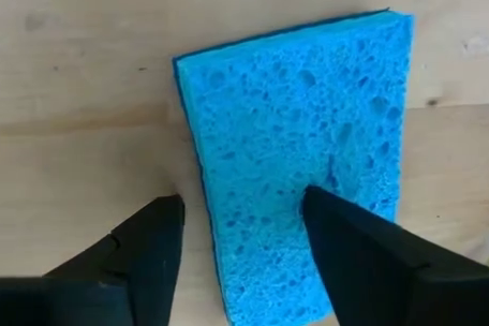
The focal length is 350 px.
<question>how do i move the hand so it points straight at the blue sponge located at (294, 91), left/right and up/down</question>
<answer>11mm right / 37mm up</answer>
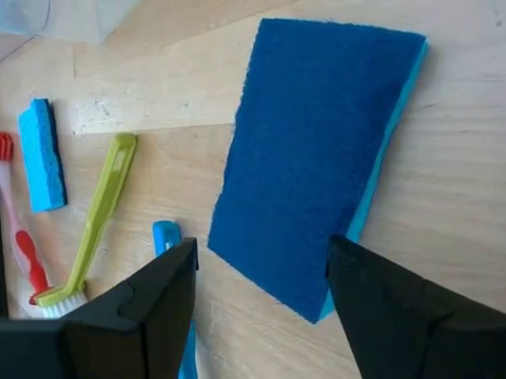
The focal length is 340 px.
<question>how do i move the hand so it points straight at the blue sponge located at (333, 72), left/right and up/down</question>
<answer>26mm right / 53mm up</answer>
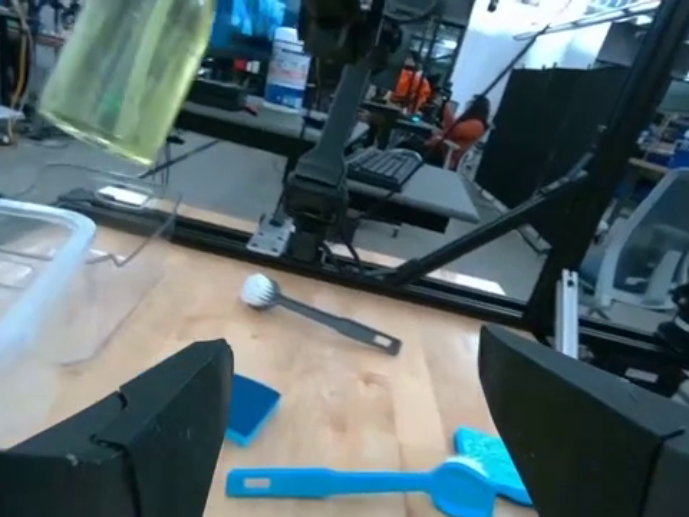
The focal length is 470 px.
<question>how do i move the hand so it points straight at the blue sponge located at (254, 397), left/right and up/down</question>
<answer>57mm left / 190mm down</answer>
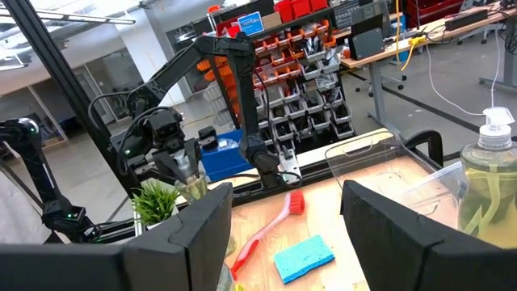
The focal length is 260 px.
<question>how do i move the hand so it points straight at the blue sponge located at (309, 254), left/right and up/down</question>
<answer>83mm right / 304mm down</answer>
